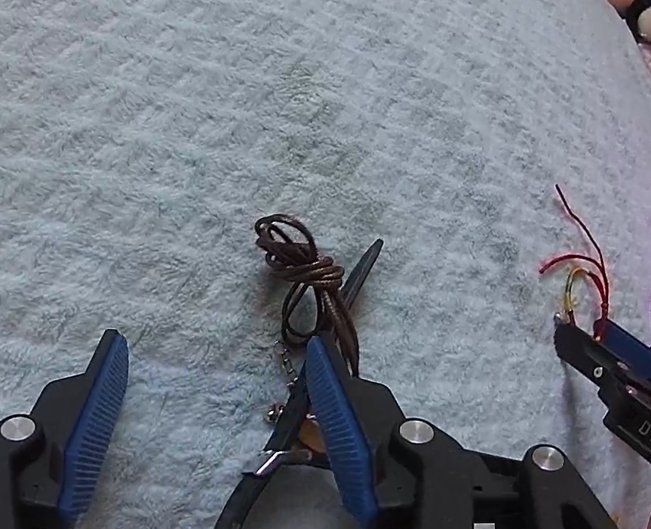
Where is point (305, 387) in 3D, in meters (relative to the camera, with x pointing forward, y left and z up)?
(0.137, 0.005, -0.037)

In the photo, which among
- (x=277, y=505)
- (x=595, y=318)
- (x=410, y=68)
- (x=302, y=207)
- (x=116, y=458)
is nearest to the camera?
(x=116, y=458)

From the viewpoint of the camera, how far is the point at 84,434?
0.076 metres

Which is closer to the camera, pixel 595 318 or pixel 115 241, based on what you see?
pixel 115 241

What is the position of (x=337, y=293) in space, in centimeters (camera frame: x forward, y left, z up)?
(14.9, -0.4, -0.9)

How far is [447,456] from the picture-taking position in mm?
77

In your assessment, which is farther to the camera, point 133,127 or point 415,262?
point 415,262

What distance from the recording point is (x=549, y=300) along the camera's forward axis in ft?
0.765

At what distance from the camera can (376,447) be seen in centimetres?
8.2

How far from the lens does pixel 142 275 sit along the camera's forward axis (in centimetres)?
13.0

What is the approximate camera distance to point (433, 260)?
193 millimetres

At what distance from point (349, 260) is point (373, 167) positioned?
1.71 inches

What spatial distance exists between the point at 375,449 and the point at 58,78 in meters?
0.146

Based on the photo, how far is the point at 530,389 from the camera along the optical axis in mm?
210

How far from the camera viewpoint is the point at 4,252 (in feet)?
0.358

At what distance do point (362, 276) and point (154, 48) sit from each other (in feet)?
0.374

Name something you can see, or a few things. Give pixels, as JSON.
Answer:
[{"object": "dark brown cord", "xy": [305, 279]}]

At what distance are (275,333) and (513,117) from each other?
208 millimetres
